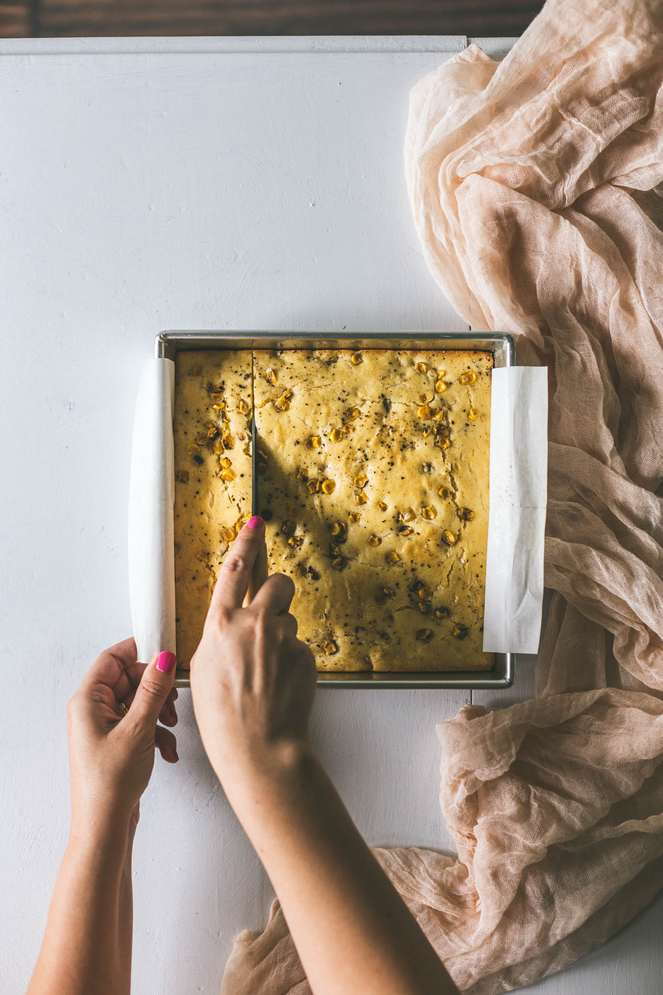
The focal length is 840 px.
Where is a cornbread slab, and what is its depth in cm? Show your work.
Location: (345, 498)
Edges: (202, 352), (491, 666)
Apparent size = √((491 - 202)² + (666 - 352)²) = 427 px
Actual size ≈ 26.5 cm
Distance from the camera = focal length × actual size / apparent size = 840 × 26.5 / 427 = 52.1 cm
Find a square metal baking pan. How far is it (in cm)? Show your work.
Location: (364, 340)
Edges: (316, 331), (445, 686)
Apparent size = √((445 - 316)² + (686 - 331)²) = 378 px
Actual size ≈ 23.1 cm
Distance from the camera = focal length × actual size / apparent size = 840 × 23.1 / 378 = 51.3 cm
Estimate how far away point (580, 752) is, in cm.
53.6
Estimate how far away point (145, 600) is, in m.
0.498
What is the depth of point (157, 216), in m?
0.578
